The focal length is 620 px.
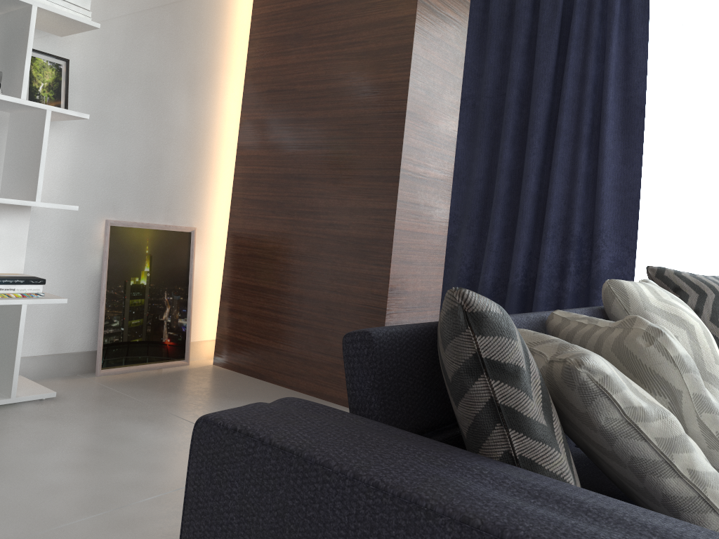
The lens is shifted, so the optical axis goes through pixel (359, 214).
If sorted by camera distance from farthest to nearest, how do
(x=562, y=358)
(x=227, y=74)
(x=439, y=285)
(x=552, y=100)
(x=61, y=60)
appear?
(x=552, y=100) → (x=227, y=74) → (x=439, y=285) → (x=61, y=60) → (x=562, y=358)

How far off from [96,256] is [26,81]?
88 centimetres

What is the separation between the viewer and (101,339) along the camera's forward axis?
109 inches

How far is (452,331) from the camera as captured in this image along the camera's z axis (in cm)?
72

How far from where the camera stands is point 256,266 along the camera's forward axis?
10.1 feet

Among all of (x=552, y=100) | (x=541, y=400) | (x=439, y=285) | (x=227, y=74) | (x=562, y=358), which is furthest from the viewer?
(x=552, y=100)

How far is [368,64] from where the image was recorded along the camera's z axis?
277 centimetres

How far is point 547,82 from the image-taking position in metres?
3.93

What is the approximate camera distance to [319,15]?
117 inches

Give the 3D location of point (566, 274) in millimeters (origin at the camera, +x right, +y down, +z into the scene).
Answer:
(1263, 365, 3776)

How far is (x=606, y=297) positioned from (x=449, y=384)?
114 centimetres

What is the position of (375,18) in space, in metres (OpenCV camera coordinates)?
(0.07, -0.87, 2.77)

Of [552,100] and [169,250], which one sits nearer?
[169,250]

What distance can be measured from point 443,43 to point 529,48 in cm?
150

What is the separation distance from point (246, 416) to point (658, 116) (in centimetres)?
351

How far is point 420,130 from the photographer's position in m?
2.73

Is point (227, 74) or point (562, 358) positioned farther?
point (227, 74)

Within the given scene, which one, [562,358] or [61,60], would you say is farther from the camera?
[61,60]

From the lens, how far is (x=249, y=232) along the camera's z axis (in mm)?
3138

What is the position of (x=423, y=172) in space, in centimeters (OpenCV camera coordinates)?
(29, -19, 277)

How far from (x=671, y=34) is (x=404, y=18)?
193 centimetres

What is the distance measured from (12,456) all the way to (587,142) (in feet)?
10.9

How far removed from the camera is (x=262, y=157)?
10.3 ft
